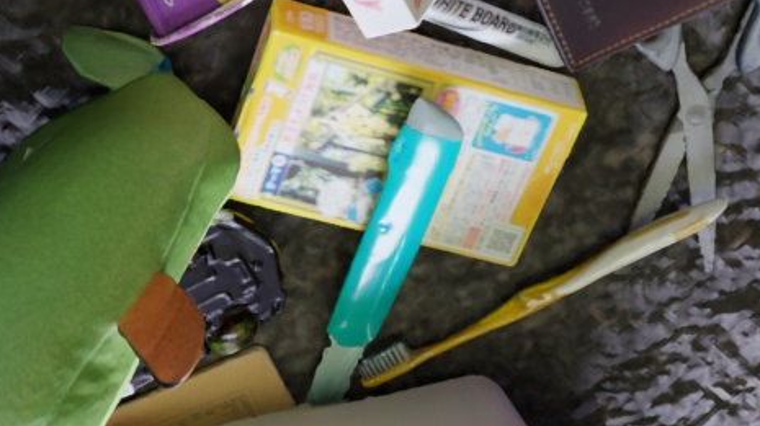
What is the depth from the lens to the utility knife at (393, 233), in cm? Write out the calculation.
Edge pixels: (443, 109), (315, 405)
Actual span parallel to the image plane: about 14.2 cm
Apparent span = sqrt((443 - 315)^2 + (405 - 109)^2) = 322 px
Focal length: about 1500 px
Depth = focal length * actual span / apparent span = 1500 * 14.2 / 322 = 66.1 cm
